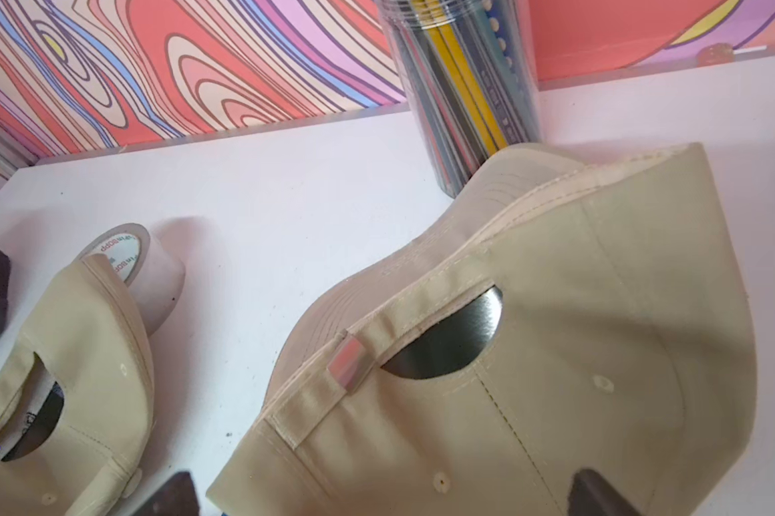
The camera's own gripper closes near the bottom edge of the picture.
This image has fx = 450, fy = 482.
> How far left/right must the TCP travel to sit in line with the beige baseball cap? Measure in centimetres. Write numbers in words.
Right five centimetres.
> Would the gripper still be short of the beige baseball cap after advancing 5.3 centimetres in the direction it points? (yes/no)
Yes.
